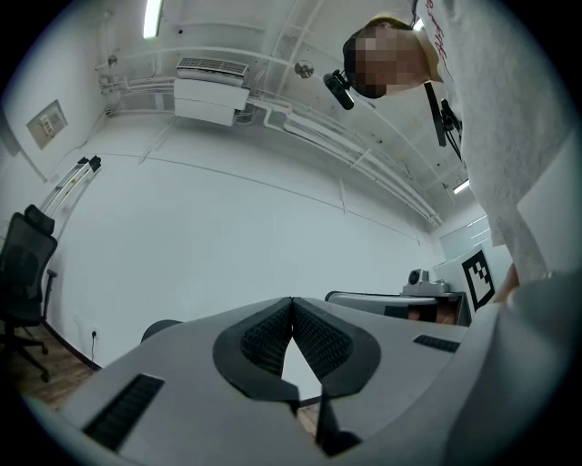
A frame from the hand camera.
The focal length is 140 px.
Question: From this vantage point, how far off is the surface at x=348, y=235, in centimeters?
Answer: The depth is 169.9 cm.

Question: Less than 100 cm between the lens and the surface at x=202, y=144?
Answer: No

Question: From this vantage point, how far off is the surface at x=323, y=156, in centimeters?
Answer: Somewhere near 230.6 cm.

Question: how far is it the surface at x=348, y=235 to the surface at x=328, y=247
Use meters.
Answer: Roughly 0.407 m in a straight line.

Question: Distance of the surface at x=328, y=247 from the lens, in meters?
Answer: 1.490 m, roughly.

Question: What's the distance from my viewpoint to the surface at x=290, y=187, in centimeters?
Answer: About 163.9 cm from the camera.

